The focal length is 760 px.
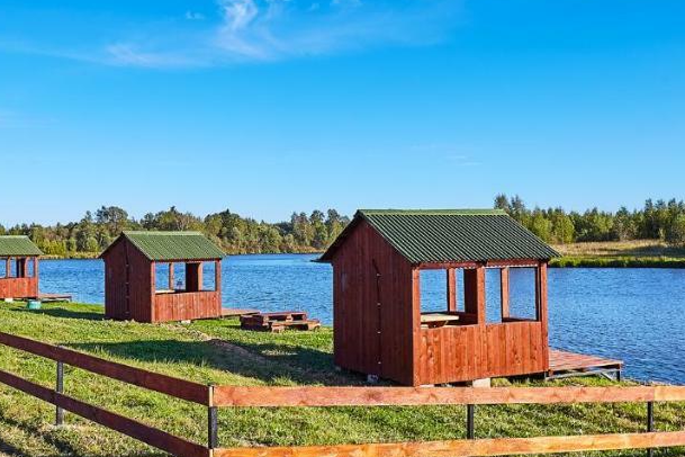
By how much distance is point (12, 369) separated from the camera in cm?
1564

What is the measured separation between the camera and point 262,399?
26.2 feet

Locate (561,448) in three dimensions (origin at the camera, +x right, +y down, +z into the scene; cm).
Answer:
(255, 258, 903)

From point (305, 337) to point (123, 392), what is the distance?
12.8 m

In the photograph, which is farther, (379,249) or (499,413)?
(379,249)

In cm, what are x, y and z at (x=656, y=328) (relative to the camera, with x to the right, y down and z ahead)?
(1428, 458, 3544)

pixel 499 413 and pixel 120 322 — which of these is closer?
pixel 499 413

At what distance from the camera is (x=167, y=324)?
100ft

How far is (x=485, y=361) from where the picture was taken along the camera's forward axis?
58.0ft

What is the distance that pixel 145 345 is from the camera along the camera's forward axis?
2223 cm

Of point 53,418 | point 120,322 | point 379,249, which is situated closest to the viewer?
point 53,418

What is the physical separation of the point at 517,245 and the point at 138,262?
17766mm

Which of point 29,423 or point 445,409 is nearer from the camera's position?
point 29,423

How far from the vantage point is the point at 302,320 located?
102 ft

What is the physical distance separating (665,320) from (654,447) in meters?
30.8

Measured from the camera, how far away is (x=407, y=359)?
55.2ft

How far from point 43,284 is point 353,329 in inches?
2419

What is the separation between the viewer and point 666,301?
49.3 metres

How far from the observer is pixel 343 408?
14.2 m

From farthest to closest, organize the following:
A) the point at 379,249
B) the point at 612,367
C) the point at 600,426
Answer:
1. the point at 612,367
2. the point at 379,249
3. the point at 600,426

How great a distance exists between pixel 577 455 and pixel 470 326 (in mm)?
6965

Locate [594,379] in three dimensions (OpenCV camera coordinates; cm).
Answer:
(641, 388, 1975)

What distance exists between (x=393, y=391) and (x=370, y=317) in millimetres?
9358
